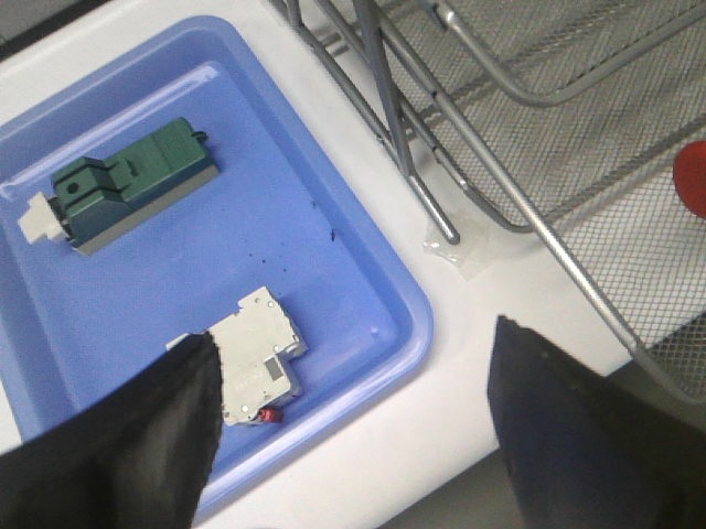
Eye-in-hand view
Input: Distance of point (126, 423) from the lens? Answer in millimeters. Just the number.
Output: 76
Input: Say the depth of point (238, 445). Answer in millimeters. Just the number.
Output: 344
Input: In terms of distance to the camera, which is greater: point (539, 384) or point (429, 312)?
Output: point (429, 312)
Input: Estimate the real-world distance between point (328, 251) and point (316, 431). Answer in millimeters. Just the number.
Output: 124
